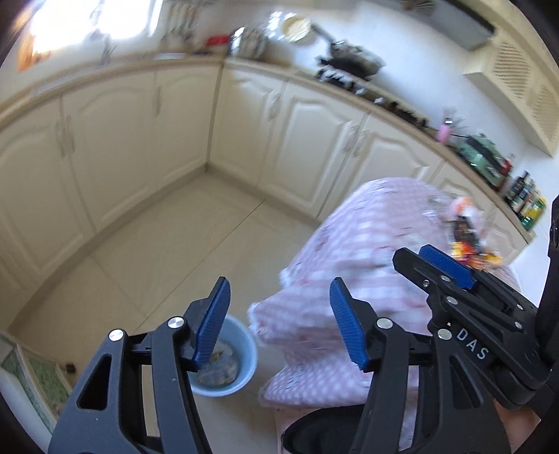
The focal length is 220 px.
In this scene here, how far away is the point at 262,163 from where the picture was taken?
1.202 meters

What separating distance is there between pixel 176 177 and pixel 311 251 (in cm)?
103.0

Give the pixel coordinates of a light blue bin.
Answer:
(244,366)

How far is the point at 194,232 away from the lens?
1055 millimetres

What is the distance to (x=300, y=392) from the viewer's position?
324 millimetres

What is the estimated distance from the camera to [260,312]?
0.457 meters

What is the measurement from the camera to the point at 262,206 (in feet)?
4.379

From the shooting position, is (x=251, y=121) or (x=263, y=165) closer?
(x=251, y=121)

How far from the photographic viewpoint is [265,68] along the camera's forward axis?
854 millimetres

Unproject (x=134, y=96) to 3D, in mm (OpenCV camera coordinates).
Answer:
(-581, -525, 603)

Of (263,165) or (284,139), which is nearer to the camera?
(284,139)

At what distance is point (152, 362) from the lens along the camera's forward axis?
0.053 meters

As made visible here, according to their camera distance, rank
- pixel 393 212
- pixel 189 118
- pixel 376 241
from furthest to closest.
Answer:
pixel 189 118, pixel 393 212, pixel 376 241

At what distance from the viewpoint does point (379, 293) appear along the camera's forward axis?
0.696ft

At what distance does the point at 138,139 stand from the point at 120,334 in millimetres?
999

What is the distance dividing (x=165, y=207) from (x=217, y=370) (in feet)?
2.974

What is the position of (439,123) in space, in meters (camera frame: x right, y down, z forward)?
(1.073, -0.692, 1.018)

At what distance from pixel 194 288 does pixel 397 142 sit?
109.5 cm
